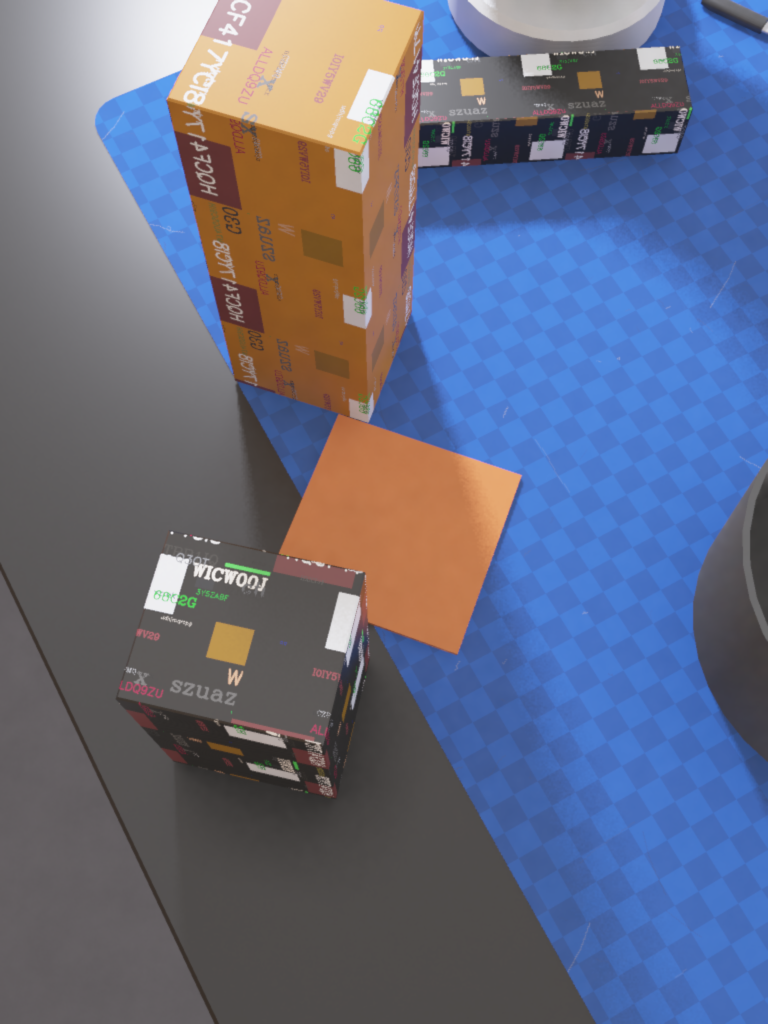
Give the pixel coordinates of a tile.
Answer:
(404, 527)

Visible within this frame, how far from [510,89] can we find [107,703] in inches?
15.20

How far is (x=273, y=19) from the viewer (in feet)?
1.440

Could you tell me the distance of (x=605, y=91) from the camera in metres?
0.647

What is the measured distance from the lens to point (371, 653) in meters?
0.570

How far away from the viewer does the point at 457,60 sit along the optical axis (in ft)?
2.147

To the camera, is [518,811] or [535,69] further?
[535,69]

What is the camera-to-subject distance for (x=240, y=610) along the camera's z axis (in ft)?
1.452

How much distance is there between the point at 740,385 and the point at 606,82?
18.2 cm

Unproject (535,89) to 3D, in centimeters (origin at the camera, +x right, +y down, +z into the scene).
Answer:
(8.2, -22.9, 64.7)

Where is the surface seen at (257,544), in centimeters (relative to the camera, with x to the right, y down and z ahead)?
(-6.3, 1.6, 59.1)

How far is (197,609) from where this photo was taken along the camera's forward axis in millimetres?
443

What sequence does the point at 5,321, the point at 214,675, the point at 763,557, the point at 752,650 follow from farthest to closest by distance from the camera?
1. the point at 5,321
2. the point at 763,557
3. the point at 752,650
4. the point at 214,675

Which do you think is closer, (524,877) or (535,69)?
(524,877)

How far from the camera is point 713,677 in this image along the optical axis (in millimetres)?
552

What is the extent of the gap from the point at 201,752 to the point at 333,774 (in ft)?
0.187

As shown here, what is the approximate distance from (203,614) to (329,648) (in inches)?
1.92

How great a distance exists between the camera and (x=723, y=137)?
68.2 cm
